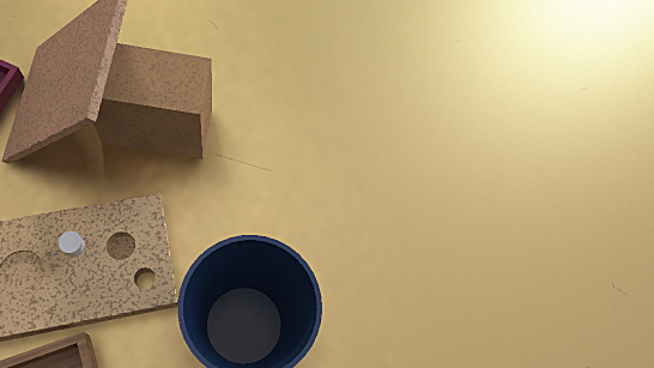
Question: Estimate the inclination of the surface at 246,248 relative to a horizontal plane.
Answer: 82°

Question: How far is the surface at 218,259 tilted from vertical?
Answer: 8°

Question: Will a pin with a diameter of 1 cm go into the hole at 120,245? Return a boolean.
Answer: true

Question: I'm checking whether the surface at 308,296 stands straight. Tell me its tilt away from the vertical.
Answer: 8°

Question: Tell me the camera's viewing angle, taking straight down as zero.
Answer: 21°

